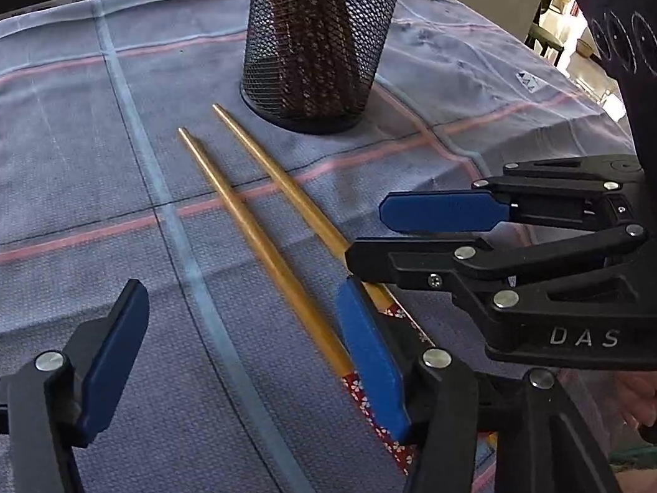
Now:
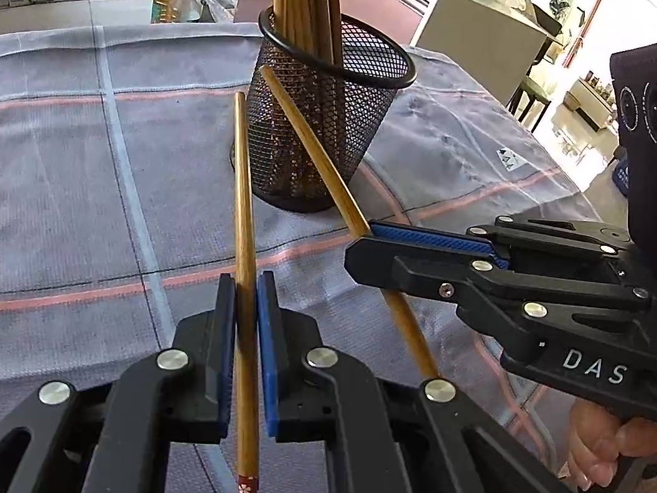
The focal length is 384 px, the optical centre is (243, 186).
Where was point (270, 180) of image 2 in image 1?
[284, 102]
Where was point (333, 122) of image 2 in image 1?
[337, 26]
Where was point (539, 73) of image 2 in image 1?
[548, 21]
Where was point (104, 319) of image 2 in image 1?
[116, 255]
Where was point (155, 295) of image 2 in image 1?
[170, 226]
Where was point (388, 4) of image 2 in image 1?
out of view
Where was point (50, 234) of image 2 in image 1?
[56, 182]
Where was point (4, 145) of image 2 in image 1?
[9, 110]
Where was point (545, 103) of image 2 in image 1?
[559, 50]
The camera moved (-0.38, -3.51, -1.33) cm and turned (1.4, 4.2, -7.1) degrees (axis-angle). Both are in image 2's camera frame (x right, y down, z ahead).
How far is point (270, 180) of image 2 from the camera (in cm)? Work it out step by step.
In image 1: (284, 102)
Lens distortion: small
With the camera's turn undone = (284, 102) rotated by (-1.4, -4.2, 7.1) degrees = (265, 116)
Shift in y = 116 - 180 = -64 px
Pixels from centre = 116 - 186 = -70 px
Depth = (focal length * move down - pixels from centre * move ahead) / shift = (384 * (-3.51) - (-70) * (-1.33)) / (-64) = (-1347.84 - 93.1) / (-64) = -1440.94 / (-64) = 22.5 cm
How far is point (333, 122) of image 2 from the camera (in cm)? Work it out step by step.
In image 1: (337, 26)
Lens distortion: too large to triangulate
Depth by eye: about 18.6 cm
